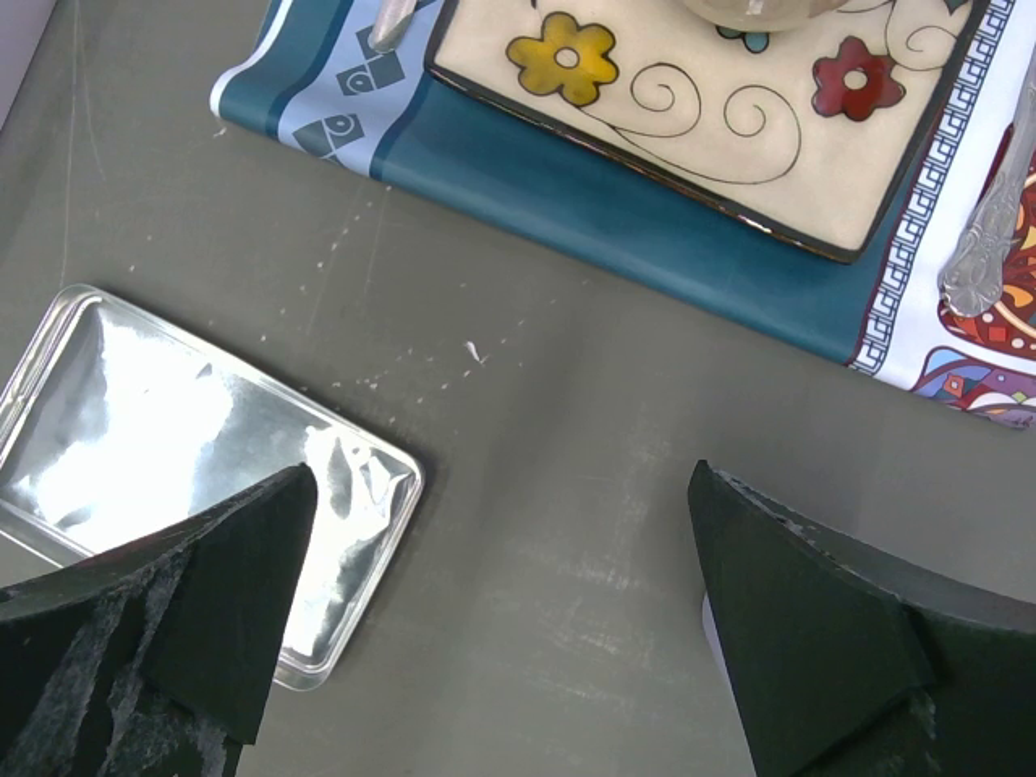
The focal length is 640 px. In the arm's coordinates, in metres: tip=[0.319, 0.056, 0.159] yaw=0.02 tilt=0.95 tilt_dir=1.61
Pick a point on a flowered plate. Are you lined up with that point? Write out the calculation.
Flowered plate: pixel (793, 130)
Going straight down, the gripper lands at: (513, 460)
Offset right in the picture ≈ 0.124 m
Offset up in the picture ≈ 0.149 m
Picture right, in the arm's axes = (cos(yaw), sin(yaw)) = (cos(0.02), sin(0.02)) = (1.000, 0.020)
Picture up, in the arm's axes = (-sin(yaw), cos(yaw)) = (-0.020, 1.000)
Move = offset right · picture right + offset up · picture up = 0.124 · (1.000, 0.020) + 0.149 · (-0.020, 1.000) = (0.121, 0.151) m
Target = tip + move = (0.319, 0.056) + (0.121, 0.151) = (0.440, 0.207) m
Length of the move = √(0.121² + 0.151²) = 0.193 m
Lined up (within 0.02 m)? 0.193 ≥ 0.02, so no
